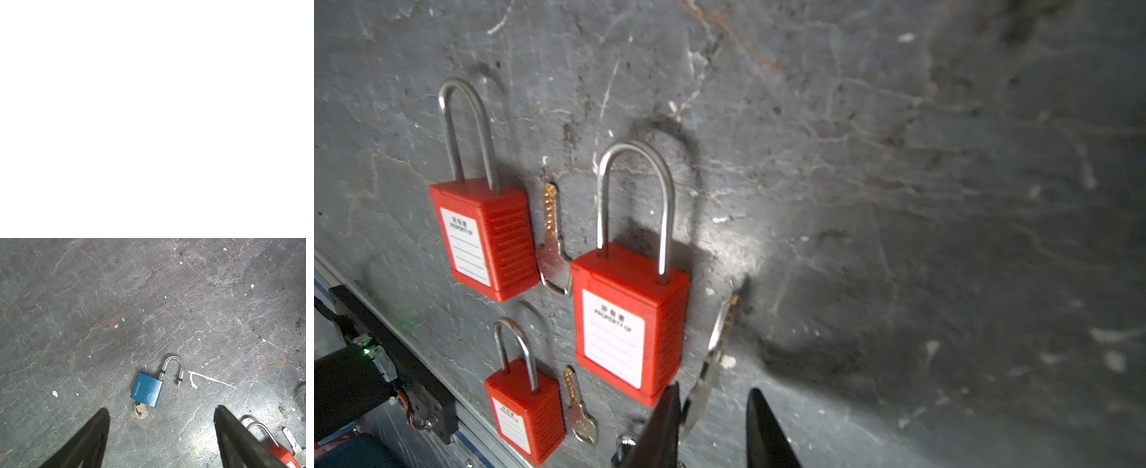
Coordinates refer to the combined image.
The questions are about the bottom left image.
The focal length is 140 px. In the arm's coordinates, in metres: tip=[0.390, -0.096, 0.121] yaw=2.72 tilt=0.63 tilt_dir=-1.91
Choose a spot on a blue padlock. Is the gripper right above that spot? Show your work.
Blue padlock: at (146, 390)
Where the gripper would land: (165, 387)
Error right in the image: about -0.024 m
Error up in the image: about -0.001 m
Image right, in the arm's axes = (cos(yaw), sin(yaw)) = (cos(2.72), sin(2.72)) = (-0.912, 0.409)
Image up, in the arm's axes = (-sin(yaw), cos(yaw)) = (-0.409, -0.912)
Move = error right * image right + error up * image up = -0.024 * (-0.912, 0.409) + (-0.001) * (-0.409, -0.912) = (0.022, -0.009) m
Target = tip + move = (0.390, -0.096) + (0.022, -0.009) = (0.412, -0.105) m
Length of the move = sqrt(0.022^2 + (-0.009)^2) = 0.024 m
Lined up (within 0.02 m)? 0.024 >= 0.02, so no
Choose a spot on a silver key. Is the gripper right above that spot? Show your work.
Silver key: at (141, 411)
Where the gripper would land: (165, 387)
Error right in the image: about -0.034 m
Error up in the image: about -0.031 m
Image right, in the arm's axes = (cos(yaw), sin(yaw)) = (cos(2.72), sin(2.72)) = (-0.912, 0.409)
Image up, in the arm's axes = (-sin(yaw), cos(yaw)) = (-0.409, -0.912)
Move = error right * image right + error up * image up = -0.034 * (-0.912, 0.409) + (-0.031) * (-0.409, -0.912) = (0.044, 0.014) m
Target = tip + move = (0.390, -0.096) + (0.044, 0.014) = (0.434, -0.082) m
Length of the move = sqrt(0.044^2 + 0.014^2) = 0.046 m
Lined up (within 0.02 m)? 0.046 >= 0.02, so no
